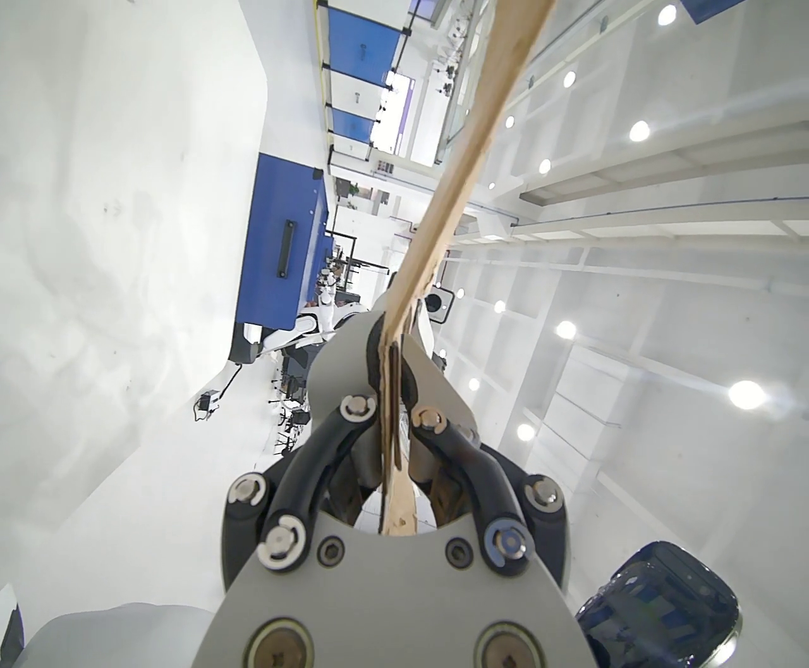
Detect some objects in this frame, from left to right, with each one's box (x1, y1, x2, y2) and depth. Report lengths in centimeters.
- blue cabinet: [236, 154, 328, 329]; 72.1 cm
- blue cabinet: [329, 8, 401, 86]; 367.9 cm
- round ceiling light: [517, 423, 536, 442]; 421.2 cm
- round ceiling light: [555, 321, 577, 340]; 382.6 cm
- glossy black device: [576, 541, 741, 668]; 38.4 cm
- round ceiling light: [630, 120, 650, 142]; 304.2 cm

